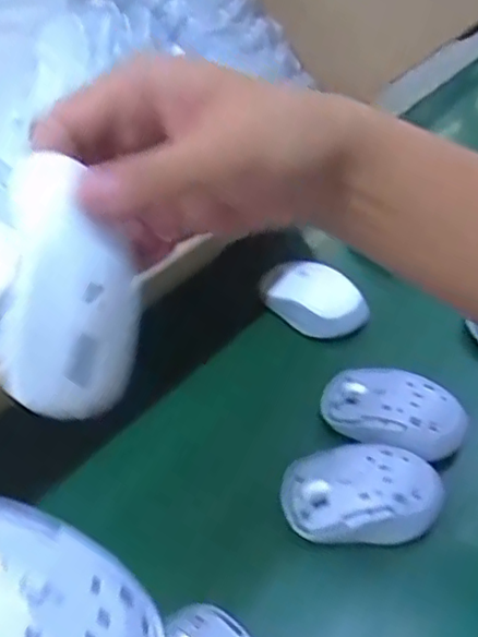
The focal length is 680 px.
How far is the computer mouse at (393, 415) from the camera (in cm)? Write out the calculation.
Edges: (324, 388), (466, 431)
Actual size ≈ 10.8 cm
Apparent size = √((466 − 324)² + (431 − 388)²) = 148 px
Distance = focal length × actual size / apparent size = 680 × 10.8 / 148 = 49.6 cm
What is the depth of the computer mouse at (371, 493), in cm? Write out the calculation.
Edges: (280, 492), (443, 496)
Actual size ≈ 10.8 cm
Apparent size = √((443 − 280)² + (496 − 492)²) = 163 px
Distance = focal length × actual size / apparent size = 680 × 10.8 / 163 = 45.1 cm
